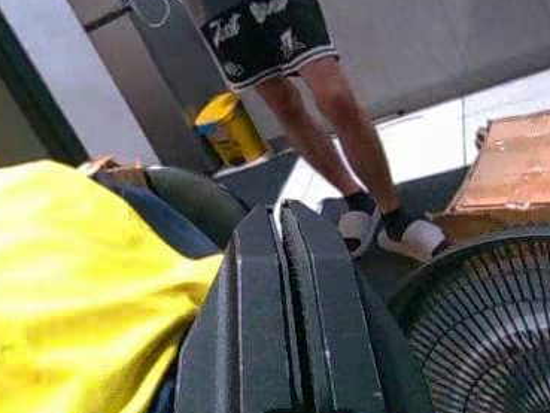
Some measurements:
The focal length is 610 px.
Depth-wise, how much farther is the point at (498, 252) than the point at (200, 398)?

0.447 metres.

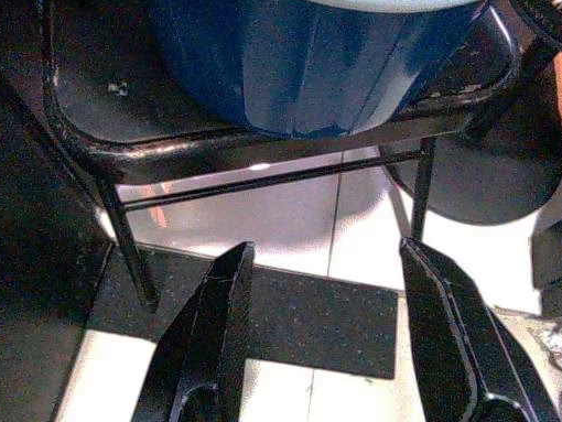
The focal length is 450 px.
Depth-wise, how much farther is the point at (496, 217) than the point at (118, 171)?

0.408 metres.

